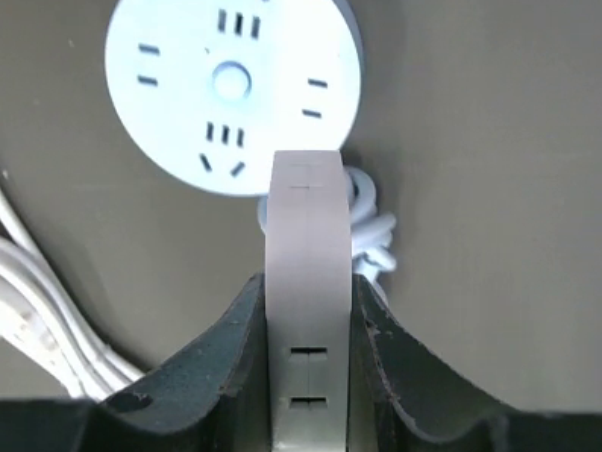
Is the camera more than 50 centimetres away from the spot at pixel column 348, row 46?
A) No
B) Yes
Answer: A
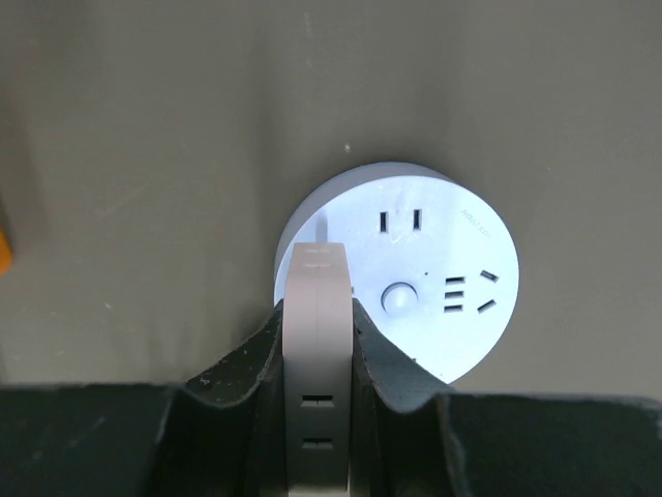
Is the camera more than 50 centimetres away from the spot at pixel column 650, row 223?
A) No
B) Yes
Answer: A
